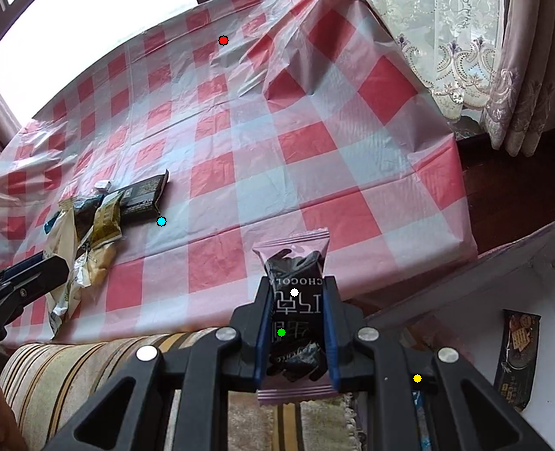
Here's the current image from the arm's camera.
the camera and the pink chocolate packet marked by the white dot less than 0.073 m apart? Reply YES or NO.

NO

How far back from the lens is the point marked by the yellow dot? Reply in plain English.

I'd estimate 0.061 m.

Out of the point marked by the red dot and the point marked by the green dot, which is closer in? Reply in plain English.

The point marked by the green dot, it seems.

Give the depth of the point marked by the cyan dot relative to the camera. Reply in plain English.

Its depth is about 0.275 m.

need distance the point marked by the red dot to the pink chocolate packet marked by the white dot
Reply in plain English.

Straight line: 0.519 m.

